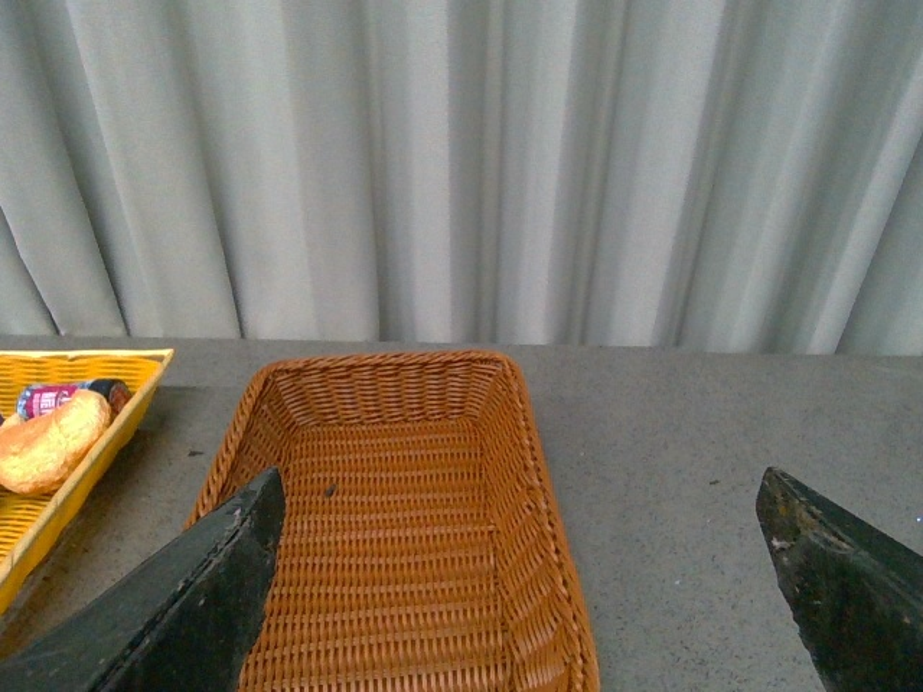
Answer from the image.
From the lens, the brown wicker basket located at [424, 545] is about 420 mm away.
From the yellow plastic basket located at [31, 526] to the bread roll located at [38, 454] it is 92 mm.
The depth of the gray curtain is 622 mm.
